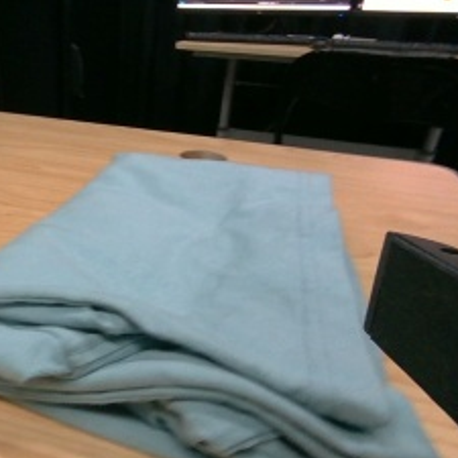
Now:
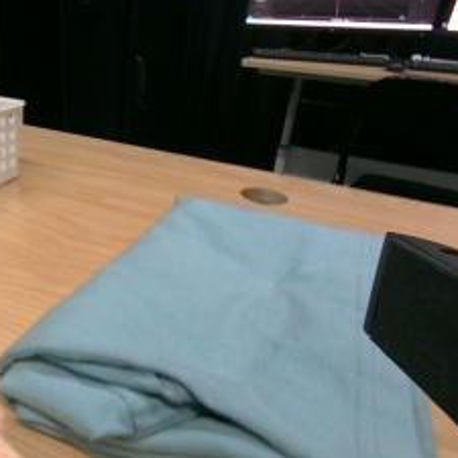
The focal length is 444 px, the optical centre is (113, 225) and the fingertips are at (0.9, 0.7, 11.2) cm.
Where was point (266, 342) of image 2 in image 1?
[211, 276]
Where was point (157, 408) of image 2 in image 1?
[96, 343]
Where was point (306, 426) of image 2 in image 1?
[255, 344]
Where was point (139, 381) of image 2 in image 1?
[73, 316]
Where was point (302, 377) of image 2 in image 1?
[249, 303]
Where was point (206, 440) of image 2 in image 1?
[150, 368]
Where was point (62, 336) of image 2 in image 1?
out of view
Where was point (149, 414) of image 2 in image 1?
[86, 350]
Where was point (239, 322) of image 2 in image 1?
[182, 261]
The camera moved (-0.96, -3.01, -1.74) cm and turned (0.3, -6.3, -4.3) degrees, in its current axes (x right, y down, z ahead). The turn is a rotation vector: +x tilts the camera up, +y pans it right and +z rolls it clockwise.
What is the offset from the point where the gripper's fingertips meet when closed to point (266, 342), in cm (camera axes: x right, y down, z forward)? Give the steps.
Same point in image 1: (211, 276)
Lens distortion: small
Without the rotation = (211, 276) rotated by (-0.3, 6.3, 4.3) degrees = (259, 289)
Shift in y = 289 - 342 = -53 px
Pixels from centre = 289 - 225 = 64 px
Depth = (focal length * move down - pixels from centre * move ahead) / shift = (444 * (-3.01) - 64 * (-1.74)) / (-53) = (-1336.44 - (-111.36)) / (-53) = -1225.08 / (-53) = 23.1 cm
Right of the camera = (x - centre x) * depth / focal length = (266 - 113) * 23.1 / 444 = 8.0 cm
Down from the camera = (y - centre y) * depth / focal length = (342 - 225) * 23.1 / 444 = 6.1 cm
From the fingertips = (right, down, depth) - fingertips = (8.0, 6.1, 23.1) - (0.9, 0.7, 11.2) = (7.1, 5.4, 11.9) cm
If I closed now, would that point be between the fingertips? no
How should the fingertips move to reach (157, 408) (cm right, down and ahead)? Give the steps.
Same point in image 1: (96, 343)
Lens distortion: small
Without the rotation = (96, 343) rotated by (-0.3, 6.3, 4.3) degrees = (136, 346)
Shift in y = 346 - 408 = -62 px
Pixels from centre = 346 - 225 = 121 px
Depth = (focal length * move down - pixels from centre * move ahead) / shift = (444 * (-3.01) - 121 * (-1.74)) / (-62) = (-1336.44 - (-210.54)) / (-62) = -1125.9 / (-62) = 18.2 cm
Right of the camera = (x - centre x) * depth / focal length = (157 - 113) * 18.2 / 444 = 1.8 cm
Down from the camera = (y - centre y) * depth / focal length = (408 - 225) * 18.2 / 444 = 7.5 cm
From the fingertips = (right, down, depth) - fingertips = (1.8, 7.5, 18.2) - (0.9, 0.7, 11.2) = (0.9, 6.8, 7.0) cm
If I closed now, would that point be between the fingertips? no
